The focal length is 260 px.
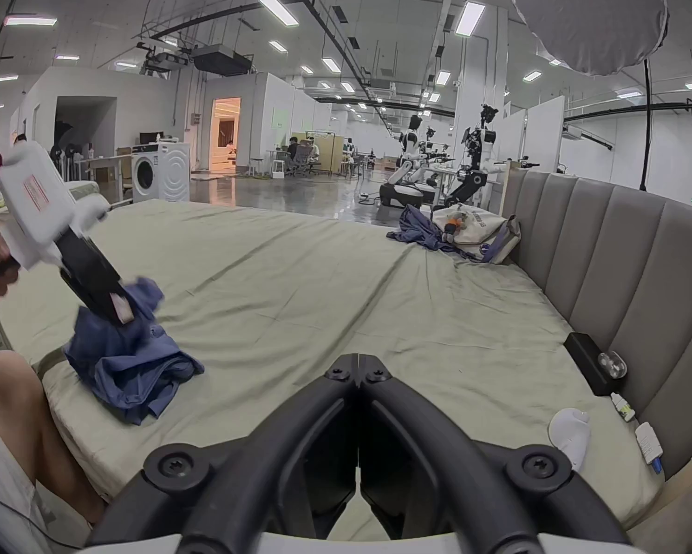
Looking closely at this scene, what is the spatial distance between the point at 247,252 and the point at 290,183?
551.0 centimetres

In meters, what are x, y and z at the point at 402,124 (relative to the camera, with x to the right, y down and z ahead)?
(1.631, -4.390, 6.664)

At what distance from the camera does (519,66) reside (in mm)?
4493

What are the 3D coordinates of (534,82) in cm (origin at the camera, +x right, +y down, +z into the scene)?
(539.5, -541.0, 481.7)

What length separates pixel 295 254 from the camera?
76.3 cm

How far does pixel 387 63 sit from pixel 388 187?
17.758 ft

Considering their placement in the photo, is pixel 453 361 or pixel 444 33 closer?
pixel 453 361

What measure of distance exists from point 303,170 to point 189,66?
4.92 meters

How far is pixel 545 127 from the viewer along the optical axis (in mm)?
1980

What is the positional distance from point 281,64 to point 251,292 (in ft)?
28.07

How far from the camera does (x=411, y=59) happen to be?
5.84 m

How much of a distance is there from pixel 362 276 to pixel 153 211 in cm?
110.9

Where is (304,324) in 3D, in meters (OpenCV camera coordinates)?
(-0.075, 0.086, 0.471)

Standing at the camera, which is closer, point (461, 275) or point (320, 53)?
point (461, 275)

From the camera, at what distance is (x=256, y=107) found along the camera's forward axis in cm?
602.0

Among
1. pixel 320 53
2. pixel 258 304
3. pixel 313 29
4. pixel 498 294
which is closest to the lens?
pixel 258 304

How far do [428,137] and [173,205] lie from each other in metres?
4.66

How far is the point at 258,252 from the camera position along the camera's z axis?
75.1 centimetres

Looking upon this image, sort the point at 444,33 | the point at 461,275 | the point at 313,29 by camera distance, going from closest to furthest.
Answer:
the point at 461,275 < the point at 444,33 < the point at 313,29

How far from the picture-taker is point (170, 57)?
446.1 centimetres

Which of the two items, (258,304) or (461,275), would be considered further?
(461,275)

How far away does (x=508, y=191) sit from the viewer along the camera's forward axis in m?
0.92

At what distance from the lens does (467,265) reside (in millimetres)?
793
